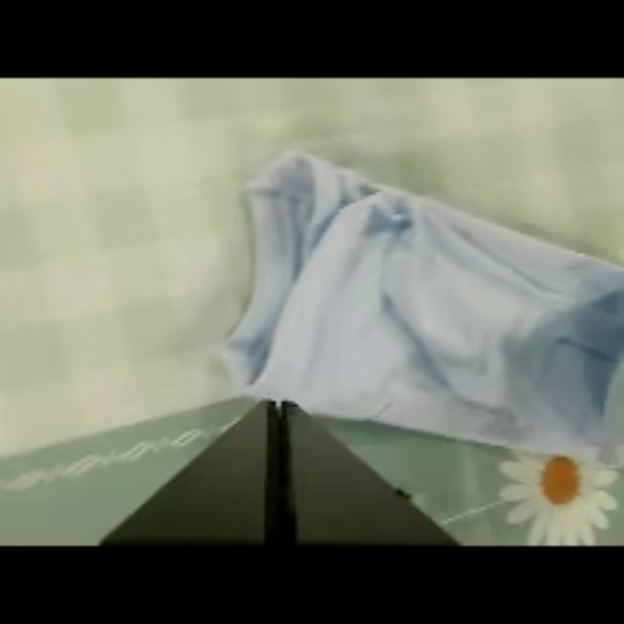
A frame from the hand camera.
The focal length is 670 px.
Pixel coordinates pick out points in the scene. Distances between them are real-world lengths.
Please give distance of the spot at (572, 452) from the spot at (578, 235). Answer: 0.179 m
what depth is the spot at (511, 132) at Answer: 0.535 m
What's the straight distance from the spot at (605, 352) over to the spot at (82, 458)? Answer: 0.394 m
